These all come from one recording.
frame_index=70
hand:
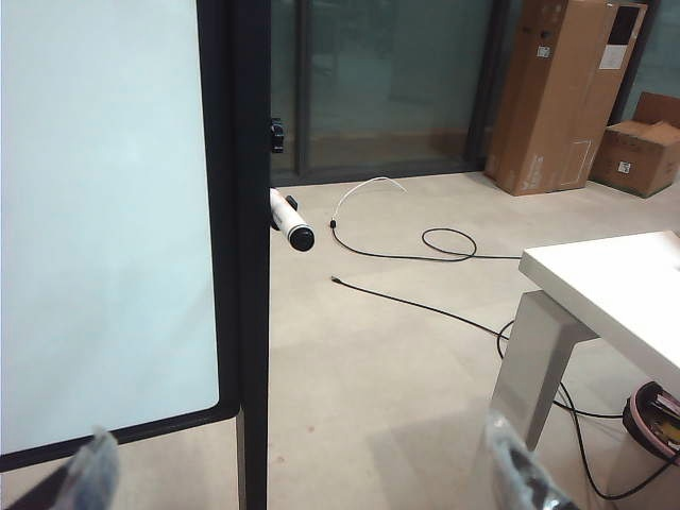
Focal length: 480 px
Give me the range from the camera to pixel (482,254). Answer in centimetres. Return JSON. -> {"result_cm": 206}
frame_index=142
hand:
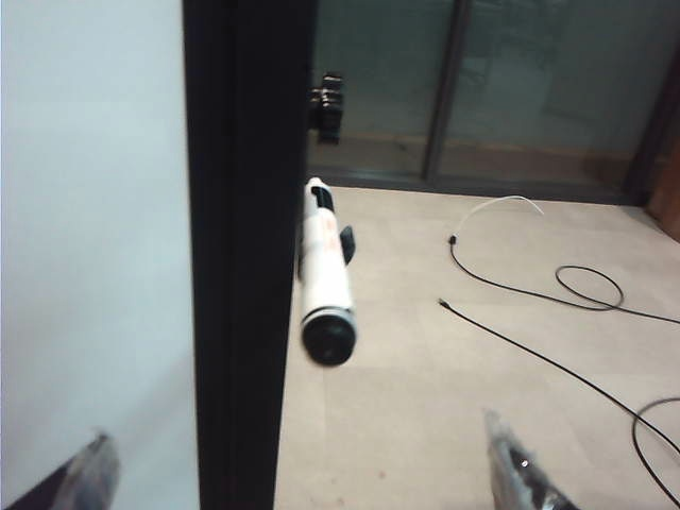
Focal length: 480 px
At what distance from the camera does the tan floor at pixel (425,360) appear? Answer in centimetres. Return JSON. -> {"result_cm": 136}
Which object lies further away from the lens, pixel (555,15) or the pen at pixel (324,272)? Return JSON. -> {"result": "pixel (555,15)"}
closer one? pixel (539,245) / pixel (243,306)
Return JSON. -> {"result": "pixel (243,306)"}
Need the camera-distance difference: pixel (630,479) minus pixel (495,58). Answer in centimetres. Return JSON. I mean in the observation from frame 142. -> {"result_cm": -105}
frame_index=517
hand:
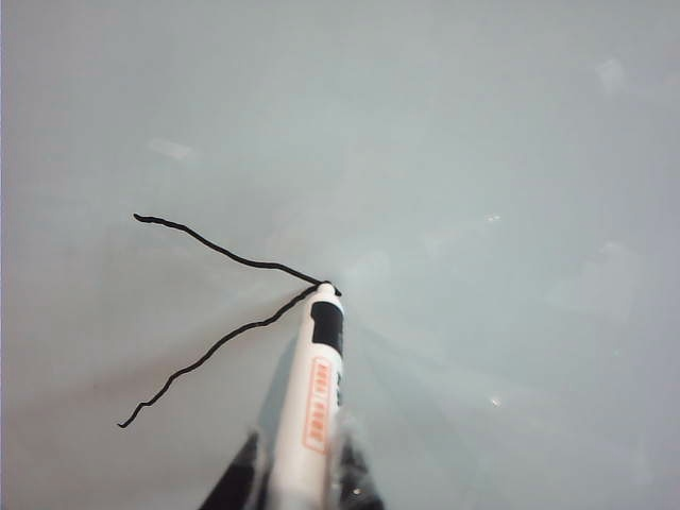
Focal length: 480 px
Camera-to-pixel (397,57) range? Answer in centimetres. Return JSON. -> {"result_cm": 21}
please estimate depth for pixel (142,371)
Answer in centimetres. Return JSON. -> {"result_cm": 27}
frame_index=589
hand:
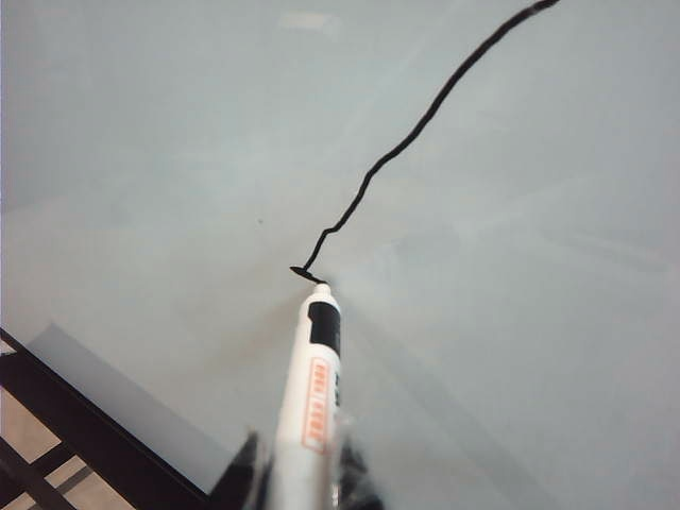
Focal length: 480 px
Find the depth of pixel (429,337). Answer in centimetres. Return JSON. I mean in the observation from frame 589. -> {"result_cm": 18}
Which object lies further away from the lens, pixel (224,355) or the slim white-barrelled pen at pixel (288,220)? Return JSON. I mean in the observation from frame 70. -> {"result": "pixel (224,355)"}
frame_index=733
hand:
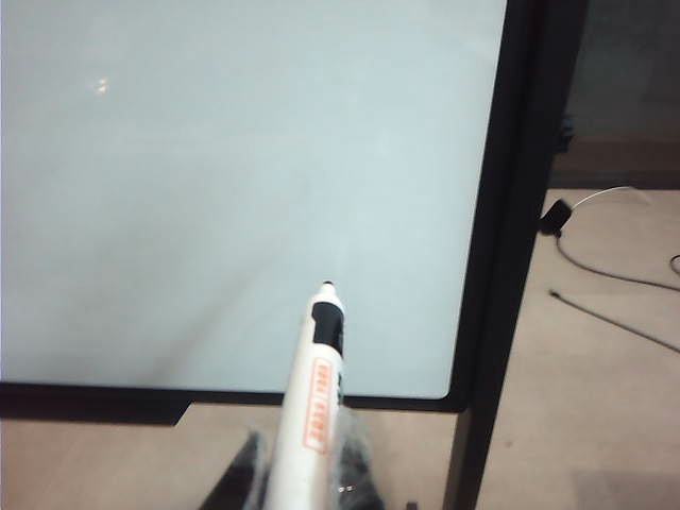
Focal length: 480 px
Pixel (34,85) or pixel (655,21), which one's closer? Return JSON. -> {"result": "pixel (34,85)"}
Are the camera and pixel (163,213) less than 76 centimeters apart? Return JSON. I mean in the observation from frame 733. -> {"result": true}
